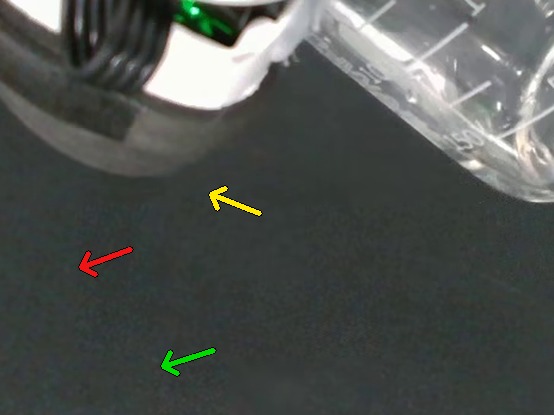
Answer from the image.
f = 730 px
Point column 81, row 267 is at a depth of 241 mm.
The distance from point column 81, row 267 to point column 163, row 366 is 42 mm.
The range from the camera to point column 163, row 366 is 236 mm.
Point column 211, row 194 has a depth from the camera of 246 mm.
